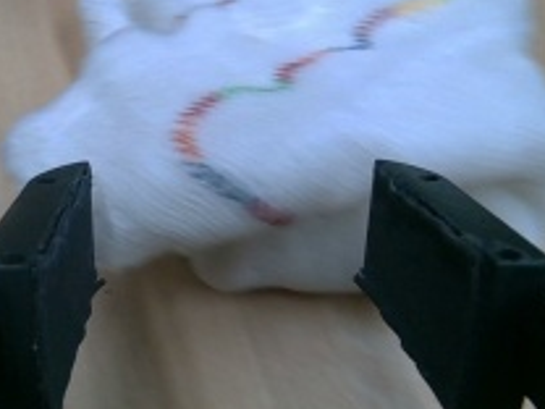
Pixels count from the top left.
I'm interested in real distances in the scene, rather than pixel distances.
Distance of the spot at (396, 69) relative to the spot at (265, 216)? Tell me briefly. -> Roughly 41 millimetres.
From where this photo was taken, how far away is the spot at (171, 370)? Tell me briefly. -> It's roughly 141 millimetres from the lens.
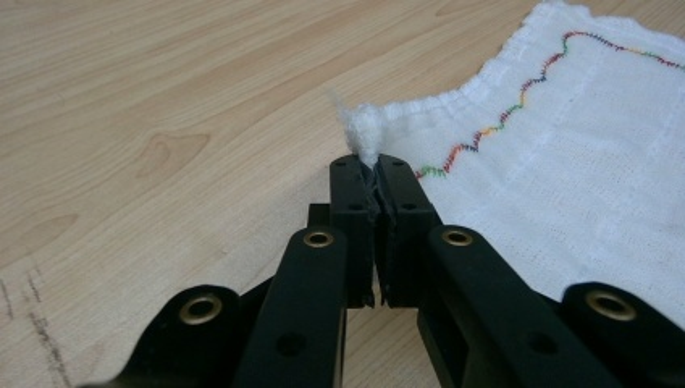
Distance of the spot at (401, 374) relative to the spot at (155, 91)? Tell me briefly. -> Roughly 184 millimetres.
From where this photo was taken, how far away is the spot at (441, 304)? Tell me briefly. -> It's roughly 74 millimetres from the lens.
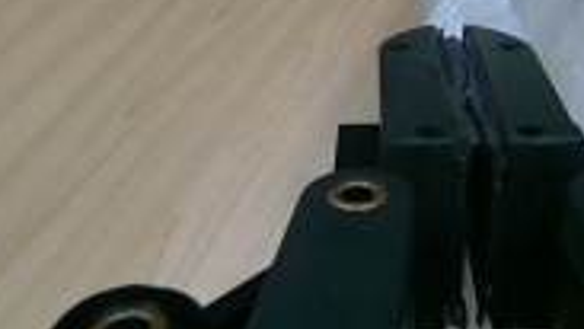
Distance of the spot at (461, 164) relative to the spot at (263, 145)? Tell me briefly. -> Roughly 257 millimetres.
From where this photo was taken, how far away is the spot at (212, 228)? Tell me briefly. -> It's roughly 324 millimetres from the lens.
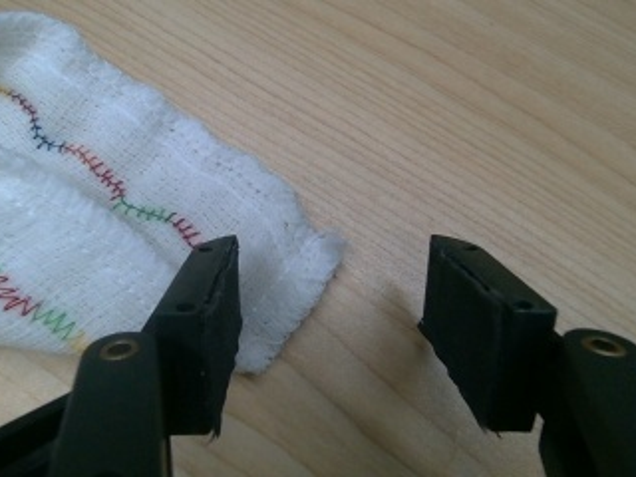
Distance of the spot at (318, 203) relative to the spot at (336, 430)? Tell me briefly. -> Roughly 60 millimetres.
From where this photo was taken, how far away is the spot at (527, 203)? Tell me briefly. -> It's roughly 132 millimetres from the lens.
